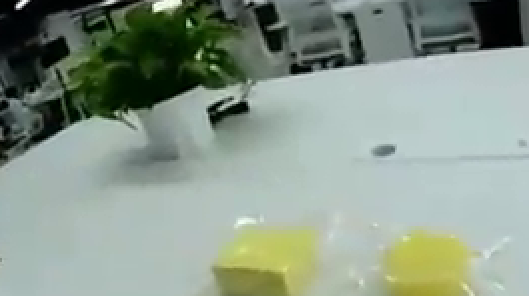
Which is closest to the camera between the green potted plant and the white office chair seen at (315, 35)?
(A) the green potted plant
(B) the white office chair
A
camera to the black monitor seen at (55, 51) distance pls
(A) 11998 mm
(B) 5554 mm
B
